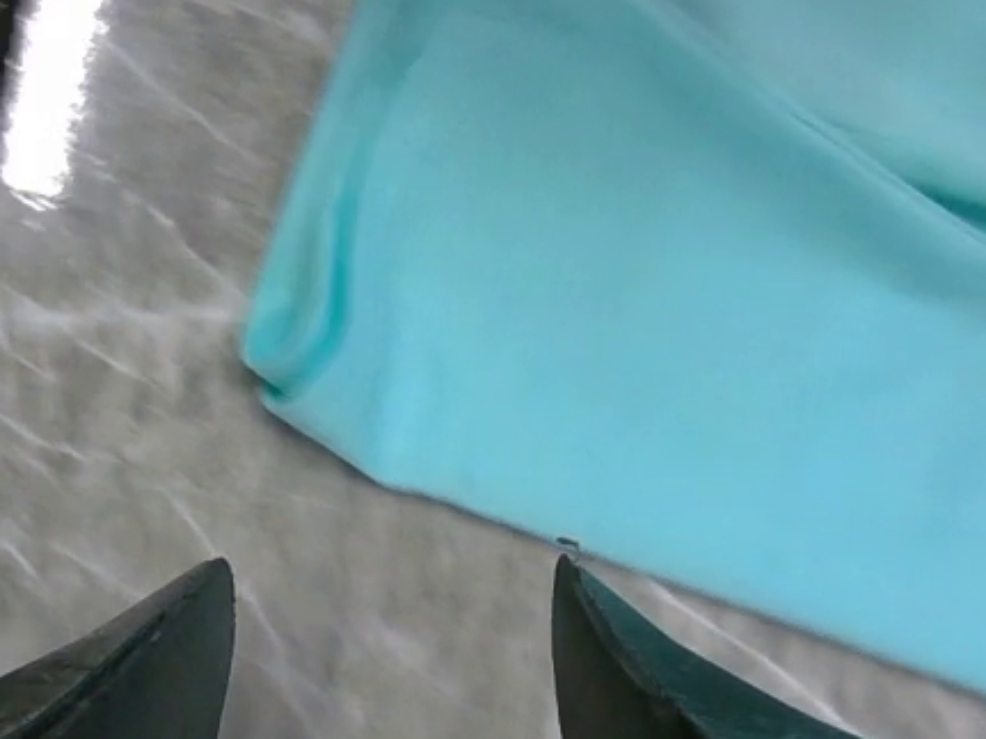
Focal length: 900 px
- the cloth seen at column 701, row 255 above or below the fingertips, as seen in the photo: above
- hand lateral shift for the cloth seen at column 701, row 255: right 80 mm
